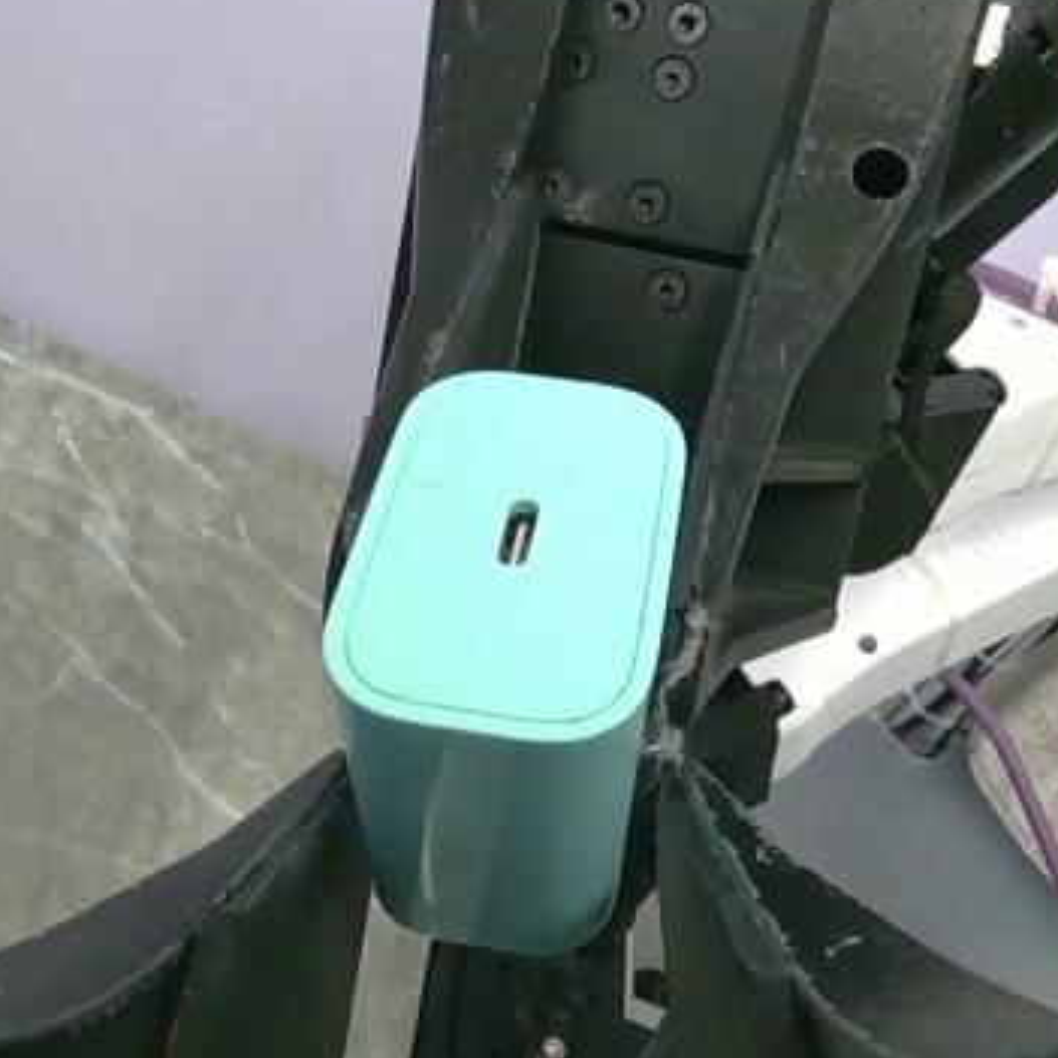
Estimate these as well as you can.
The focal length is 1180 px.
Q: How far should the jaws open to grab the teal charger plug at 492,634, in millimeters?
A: 27mm
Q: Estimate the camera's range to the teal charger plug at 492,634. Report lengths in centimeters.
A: 9.5cm
